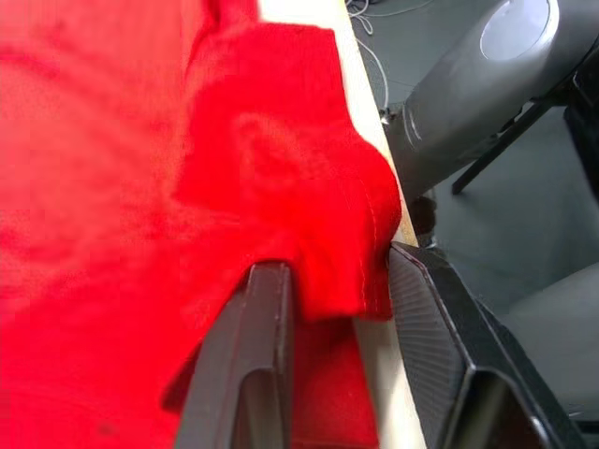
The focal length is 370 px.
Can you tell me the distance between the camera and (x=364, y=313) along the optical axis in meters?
0.09

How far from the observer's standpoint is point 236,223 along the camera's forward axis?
104 millimetres

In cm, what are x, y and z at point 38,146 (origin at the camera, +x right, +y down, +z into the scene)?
(-10.9, -3.3, 15.4)

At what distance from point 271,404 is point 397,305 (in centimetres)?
3.7

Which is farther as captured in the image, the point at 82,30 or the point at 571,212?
the point at 571,212

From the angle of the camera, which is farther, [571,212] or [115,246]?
[571,212]

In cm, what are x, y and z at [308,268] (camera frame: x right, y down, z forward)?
(0.2, 1.0, 8.7)

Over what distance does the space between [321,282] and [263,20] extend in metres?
0.14

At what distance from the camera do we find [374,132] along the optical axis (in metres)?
0.14

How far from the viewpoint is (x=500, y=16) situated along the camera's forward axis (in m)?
0.28

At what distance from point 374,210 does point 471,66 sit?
0.28m

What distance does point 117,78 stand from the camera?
0.17 metres

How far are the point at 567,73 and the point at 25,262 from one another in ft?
1.14

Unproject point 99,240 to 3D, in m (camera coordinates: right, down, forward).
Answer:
(-0.068, 0.006, 0.127)

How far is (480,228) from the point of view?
890 millimetres

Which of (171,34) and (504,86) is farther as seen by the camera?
(504,86)

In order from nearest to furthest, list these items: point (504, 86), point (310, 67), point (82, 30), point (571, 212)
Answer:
1. point (310, 67)
2. point (82, 30)
3. point (504, 86)
4. point (571, 212)

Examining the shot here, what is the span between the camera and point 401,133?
0.40 m

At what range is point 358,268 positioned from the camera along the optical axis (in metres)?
0.09

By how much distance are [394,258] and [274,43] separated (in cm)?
11.3

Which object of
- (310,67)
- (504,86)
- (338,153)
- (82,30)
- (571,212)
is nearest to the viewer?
(338,153)

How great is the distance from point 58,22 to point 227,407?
0.23 meters

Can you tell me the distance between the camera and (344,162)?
110mm
